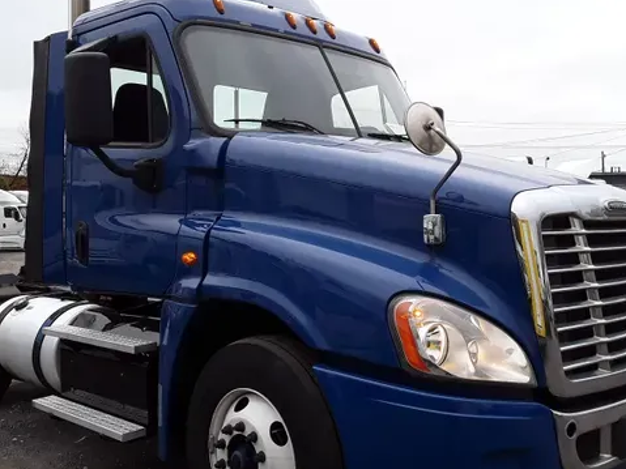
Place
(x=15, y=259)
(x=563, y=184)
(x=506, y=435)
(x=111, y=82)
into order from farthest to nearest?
(x=15, y=259) > (x=111, y=82) > (x=563, y=184) > (x=506, y=435)

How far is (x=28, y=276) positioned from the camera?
16.2 feet

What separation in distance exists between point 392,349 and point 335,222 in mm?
681

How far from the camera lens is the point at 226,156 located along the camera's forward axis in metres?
3.53

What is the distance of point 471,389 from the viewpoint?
268 centimetres

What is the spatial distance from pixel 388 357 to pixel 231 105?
66.2 inches

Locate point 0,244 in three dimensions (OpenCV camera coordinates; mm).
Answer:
(-13137, 440, 30036)

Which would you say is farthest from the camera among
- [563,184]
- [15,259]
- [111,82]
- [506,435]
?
[15,259]

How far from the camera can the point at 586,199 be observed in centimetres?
300

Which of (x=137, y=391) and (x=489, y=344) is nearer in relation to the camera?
(x=489, y=344)

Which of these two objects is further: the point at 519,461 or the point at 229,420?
the point at 229,420

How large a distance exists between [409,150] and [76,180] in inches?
83.1

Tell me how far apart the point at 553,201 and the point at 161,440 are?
2.15 metres

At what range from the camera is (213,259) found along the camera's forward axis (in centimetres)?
339

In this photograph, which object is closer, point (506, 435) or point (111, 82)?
point (506, 435)

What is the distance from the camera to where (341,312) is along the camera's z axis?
2.82 metres

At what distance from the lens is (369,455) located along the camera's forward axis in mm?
2732

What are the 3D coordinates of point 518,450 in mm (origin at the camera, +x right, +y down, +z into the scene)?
(741, 779, 2657)

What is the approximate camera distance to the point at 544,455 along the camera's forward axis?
2.66m

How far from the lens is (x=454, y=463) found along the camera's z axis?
263 centimetres

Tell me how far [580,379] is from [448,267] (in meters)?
0.65

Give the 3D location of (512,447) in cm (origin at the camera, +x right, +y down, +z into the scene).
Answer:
(72, 77, 264)

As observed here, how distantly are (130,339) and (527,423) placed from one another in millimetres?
2232
